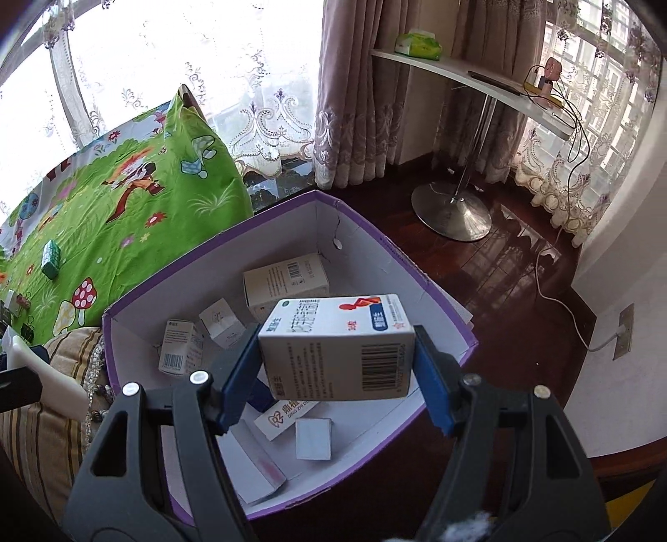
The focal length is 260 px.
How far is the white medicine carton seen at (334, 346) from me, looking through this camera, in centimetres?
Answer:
Close to 10.3 centimetres.
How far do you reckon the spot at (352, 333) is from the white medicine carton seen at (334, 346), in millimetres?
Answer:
Around 10 millimetres.
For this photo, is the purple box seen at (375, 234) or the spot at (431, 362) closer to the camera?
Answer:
The spot at (431, 362), it seems.
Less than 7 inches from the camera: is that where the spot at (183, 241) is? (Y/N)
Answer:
N.
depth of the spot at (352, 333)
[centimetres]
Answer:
Maybe 10.2 centimetres.
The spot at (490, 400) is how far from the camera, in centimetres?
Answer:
That's 6.0 centimetres.
